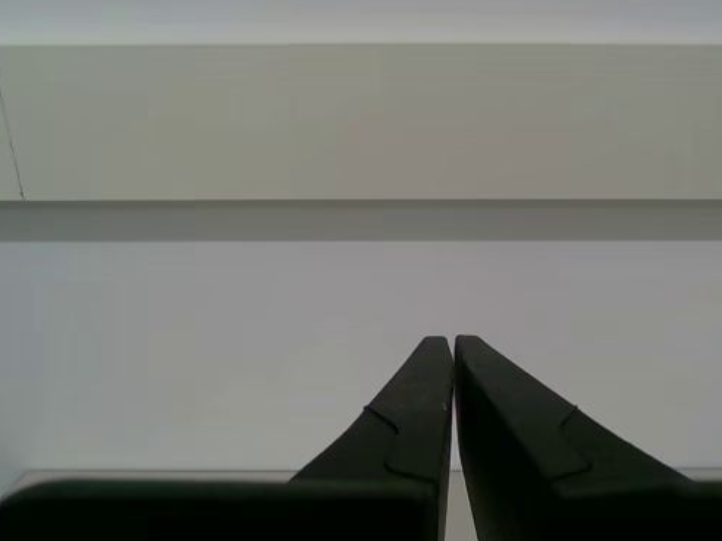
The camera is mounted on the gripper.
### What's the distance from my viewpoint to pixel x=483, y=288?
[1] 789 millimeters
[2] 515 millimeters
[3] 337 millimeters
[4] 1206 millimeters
[2]

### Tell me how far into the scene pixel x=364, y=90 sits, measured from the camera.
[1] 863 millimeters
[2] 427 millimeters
[2]

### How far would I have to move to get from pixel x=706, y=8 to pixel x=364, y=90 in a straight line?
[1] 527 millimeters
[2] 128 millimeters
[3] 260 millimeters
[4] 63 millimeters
[3]

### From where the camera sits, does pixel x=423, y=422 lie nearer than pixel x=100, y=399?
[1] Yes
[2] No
[1]

